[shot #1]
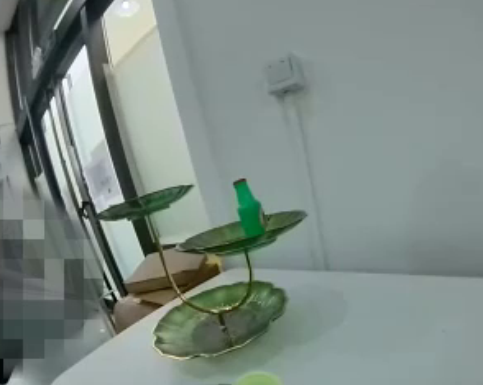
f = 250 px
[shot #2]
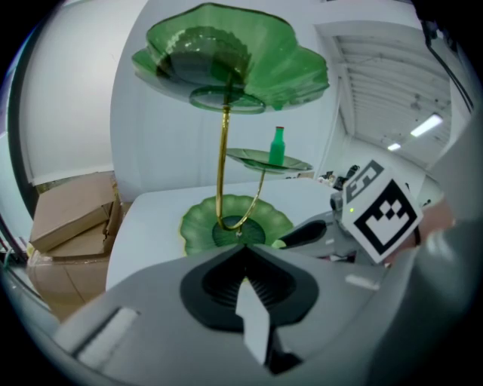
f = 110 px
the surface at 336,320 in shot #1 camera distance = 34.9 cm
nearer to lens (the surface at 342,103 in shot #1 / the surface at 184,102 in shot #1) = the surface at 342,103 in shot #1
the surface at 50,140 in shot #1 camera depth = 246.8 cm
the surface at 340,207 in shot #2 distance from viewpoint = 12.2 cm
